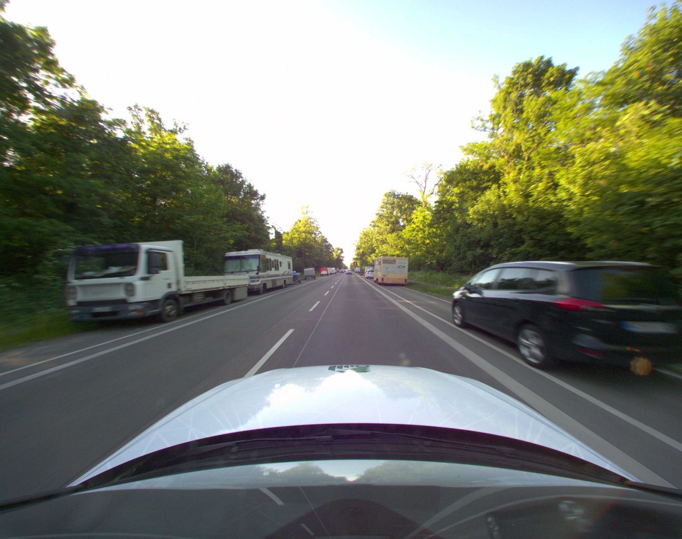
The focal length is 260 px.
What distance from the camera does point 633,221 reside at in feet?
28.0

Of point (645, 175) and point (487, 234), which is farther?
point (487, 234)

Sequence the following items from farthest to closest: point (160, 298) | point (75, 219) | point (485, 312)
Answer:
point (75, 219) > point (160, 298) > point (485, 312)

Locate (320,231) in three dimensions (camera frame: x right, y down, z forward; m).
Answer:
(-7.43, -10.35, 73.49)

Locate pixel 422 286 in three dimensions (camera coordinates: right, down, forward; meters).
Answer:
(6.40, 1.53, 21.19)

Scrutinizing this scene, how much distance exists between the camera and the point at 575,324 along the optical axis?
3.36m

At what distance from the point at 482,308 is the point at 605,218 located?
1014 centimetres

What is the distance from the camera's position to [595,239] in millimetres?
11323

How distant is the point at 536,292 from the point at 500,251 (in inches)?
606

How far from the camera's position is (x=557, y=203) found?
44.2 feet

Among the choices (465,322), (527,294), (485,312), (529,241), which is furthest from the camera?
(529,241)

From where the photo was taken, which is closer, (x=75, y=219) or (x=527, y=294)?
(x=527, y=294)

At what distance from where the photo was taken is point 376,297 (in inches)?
529

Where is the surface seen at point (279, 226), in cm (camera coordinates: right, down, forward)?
(-1542, -957, 5945)

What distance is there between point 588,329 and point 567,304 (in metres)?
0.38

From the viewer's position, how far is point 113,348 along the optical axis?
5.59 metres

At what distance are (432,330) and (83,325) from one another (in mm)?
10211

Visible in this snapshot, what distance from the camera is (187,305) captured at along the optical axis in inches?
377

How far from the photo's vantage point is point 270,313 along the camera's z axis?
925cm

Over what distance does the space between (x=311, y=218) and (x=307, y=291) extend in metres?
59.0

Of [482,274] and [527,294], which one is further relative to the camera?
[482,274]

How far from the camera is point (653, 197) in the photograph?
8.10 m

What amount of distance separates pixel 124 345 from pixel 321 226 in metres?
72.6
